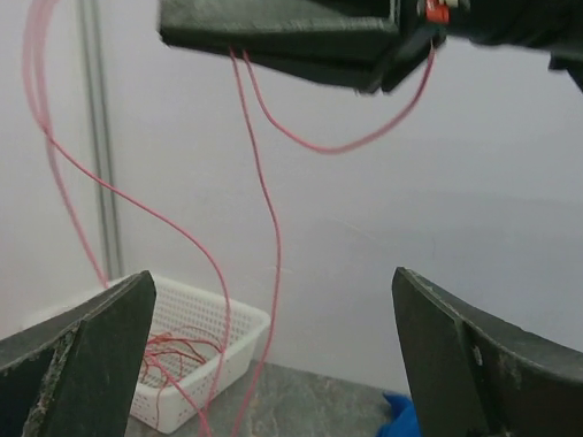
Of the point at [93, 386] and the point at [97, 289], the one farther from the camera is the point at [97, 289].
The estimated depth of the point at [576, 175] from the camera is 61.6 cm.
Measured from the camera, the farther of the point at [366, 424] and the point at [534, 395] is the point at [366, 424].
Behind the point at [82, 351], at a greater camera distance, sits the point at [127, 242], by 81.4 cm.
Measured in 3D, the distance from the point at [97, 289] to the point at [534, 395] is 90.7 cm.
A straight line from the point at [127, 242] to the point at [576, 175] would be 78.4 cm long.
